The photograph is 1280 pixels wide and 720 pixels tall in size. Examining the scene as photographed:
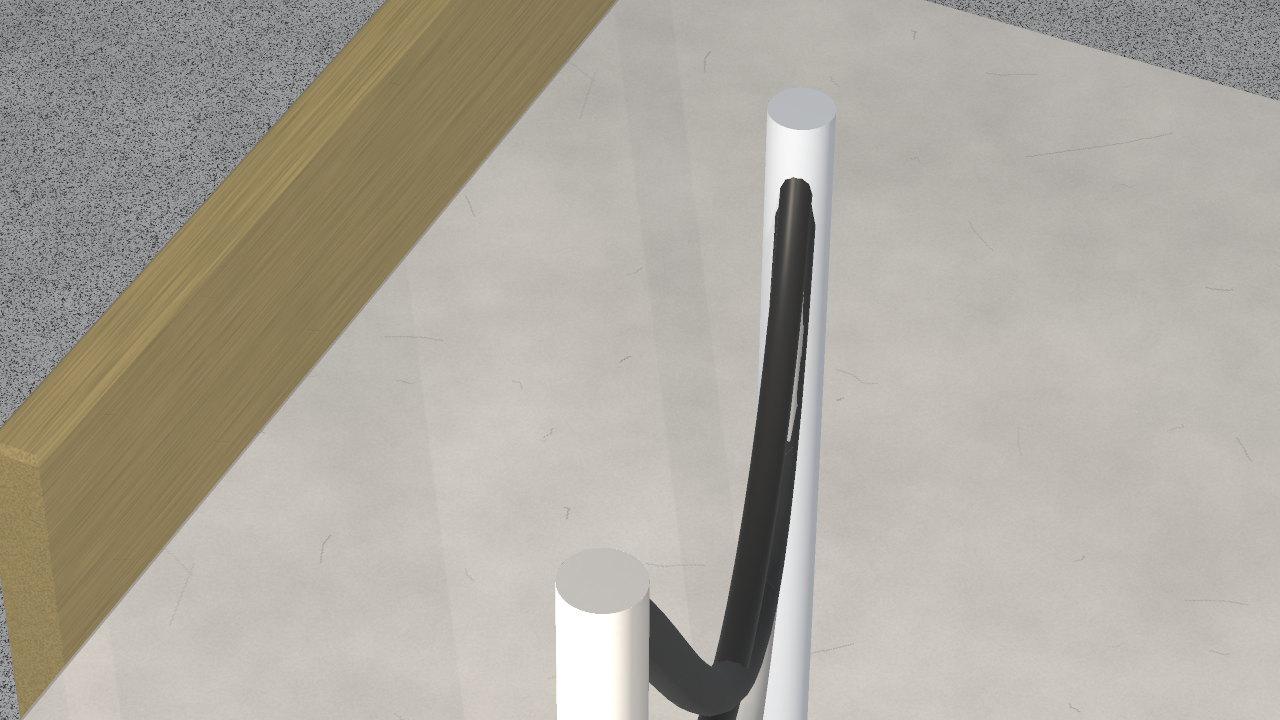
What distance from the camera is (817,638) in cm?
110.7

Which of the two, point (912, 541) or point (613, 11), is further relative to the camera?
point (613, 11)

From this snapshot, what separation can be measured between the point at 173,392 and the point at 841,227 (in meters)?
0.959

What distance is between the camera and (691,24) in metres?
1.322

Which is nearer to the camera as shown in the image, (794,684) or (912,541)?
(794,684)

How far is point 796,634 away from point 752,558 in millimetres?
121

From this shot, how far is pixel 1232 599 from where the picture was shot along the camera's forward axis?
1.120 meters

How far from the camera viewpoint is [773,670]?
0.916 metres

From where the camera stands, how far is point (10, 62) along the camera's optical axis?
2.725 metres

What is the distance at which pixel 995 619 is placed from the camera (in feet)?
3.652

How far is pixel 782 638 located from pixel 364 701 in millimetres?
212

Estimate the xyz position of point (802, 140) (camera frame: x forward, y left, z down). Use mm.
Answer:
(813, -33, -45)

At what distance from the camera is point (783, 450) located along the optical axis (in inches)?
32.01

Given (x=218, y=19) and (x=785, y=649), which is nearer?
(x=785, y=649)

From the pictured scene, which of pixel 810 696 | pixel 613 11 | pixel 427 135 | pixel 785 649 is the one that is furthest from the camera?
pixel 427 135

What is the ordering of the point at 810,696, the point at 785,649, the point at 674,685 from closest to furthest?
the point at 674,685
the point at 785,649
the point at 810,696

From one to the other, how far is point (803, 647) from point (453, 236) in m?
0.355

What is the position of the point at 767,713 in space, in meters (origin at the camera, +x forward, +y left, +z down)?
(0.926, -0.030, 0.082)

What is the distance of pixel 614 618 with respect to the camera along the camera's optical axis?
508 mm

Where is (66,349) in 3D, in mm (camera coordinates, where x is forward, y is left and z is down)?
(2501, 361, -7)

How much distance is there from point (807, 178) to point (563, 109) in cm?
47.3

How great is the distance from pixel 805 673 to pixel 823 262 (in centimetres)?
12.4

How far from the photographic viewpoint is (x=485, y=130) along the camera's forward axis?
243.9cm
